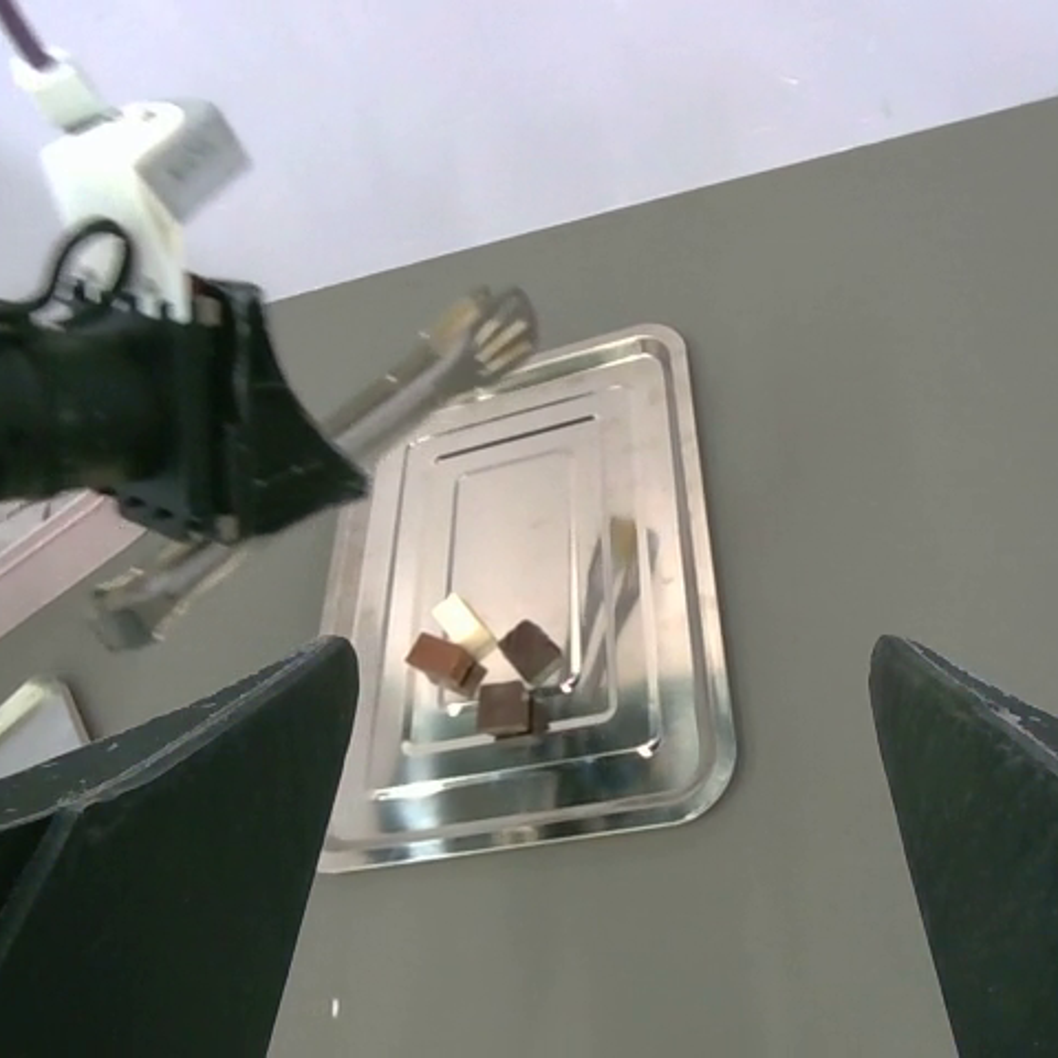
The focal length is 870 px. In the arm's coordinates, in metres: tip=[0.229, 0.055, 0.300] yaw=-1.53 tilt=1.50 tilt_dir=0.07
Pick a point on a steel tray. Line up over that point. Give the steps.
Steel tray: pixel (547, 501)
Going straight down, the gripper lands at: (829, 956)
Error right in the picture ≈ -0.146 m
Error up in the picture ≈ 0.279 m
Picture right, in the arm's axes = (cos(yaw), sin(yaw)) = (cos(-1.53), sin(-1.53)) = (0.041, -0.999)
Picture up, in the arm's axes = (-sin(yaw), cos(yaw)) = (0.999, 0.041)
Move = error right * picture right + error up * picture up = -0.146 * (0.041, -0.999) + 0.279 * (0.999, 0.041) = (0.273, 0.157) m
Goal = tip + move = (0.229, 0.055) + (0.273, 0.157) = (0.502, 0.212) m
Length of the move = sqrt(0.273^2 + 0.157^2) = 0.315 m
Lined up to begin with (within 0.02 m)? 0.315 >= 0.02, so no
